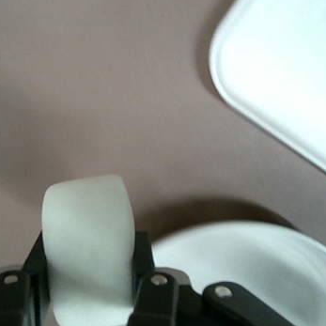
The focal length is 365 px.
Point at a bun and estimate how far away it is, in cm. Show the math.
Location: (87, 251)
Edges: (47, 260), (134, 248)
Size in pixels = sqrt((134 - 47)^2 + (260 - 248)^2) = 88 px
Actual size: about 3.2 cm
Distance from the camera = focal length * actual size / size in pixels = 365 * 3.2 / 88 = 13.3 cm
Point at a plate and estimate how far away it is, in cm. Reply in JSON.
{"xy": [264, 285], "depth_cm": 24.9}
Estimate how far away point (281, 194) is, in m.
0.24
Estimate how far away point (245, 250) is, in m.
0.24
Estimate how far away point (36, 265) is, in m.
0.13
